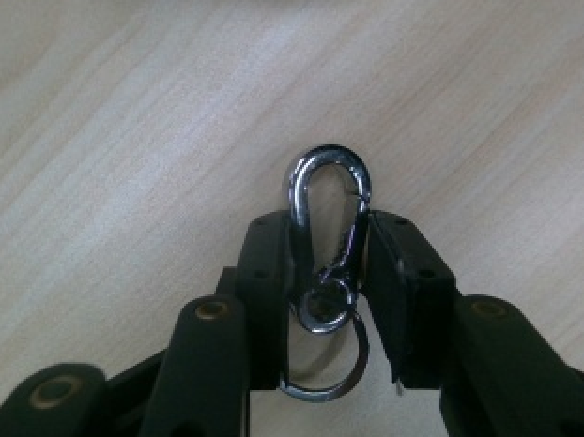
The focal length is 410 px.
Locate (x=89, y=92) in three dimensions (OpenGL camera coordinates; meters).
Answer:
(-0.051, 0.032, -0.102)

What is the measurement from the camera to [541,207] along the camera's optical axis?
117 mm

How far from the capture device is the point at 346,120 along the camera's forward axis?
0.109 meters

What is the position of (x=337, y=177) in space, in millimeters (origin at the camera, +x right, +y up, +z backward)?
(12, 11, -108)

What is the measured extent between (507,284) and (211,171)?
91 millimetres

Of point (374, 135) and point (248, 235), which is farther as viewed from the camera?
point (374, 135)

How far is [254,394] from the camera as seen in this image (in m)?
0.116

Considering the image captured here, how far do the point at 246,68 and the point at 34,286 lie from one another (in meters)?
0.080

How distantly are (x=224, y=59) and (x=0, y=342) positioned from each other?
0.096 metres

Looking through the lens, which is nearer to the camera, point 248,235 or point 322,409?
point 248,235

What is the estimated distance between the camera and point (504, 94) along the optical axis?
112 mm

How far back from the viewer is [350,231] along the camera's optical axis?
94mm

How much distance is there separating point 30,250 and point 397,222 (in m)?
0.093

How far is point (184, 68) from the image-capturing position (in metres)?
0.104

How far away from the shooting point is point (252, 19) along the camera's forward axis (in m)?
0.104

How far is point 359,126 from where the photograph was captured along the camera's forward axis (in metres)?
0.110

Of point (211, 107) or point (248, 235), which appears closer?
point (248, 235)

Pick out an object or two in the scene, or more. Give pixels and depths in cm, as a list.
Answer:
- clip (329, 241): 9.5 cm
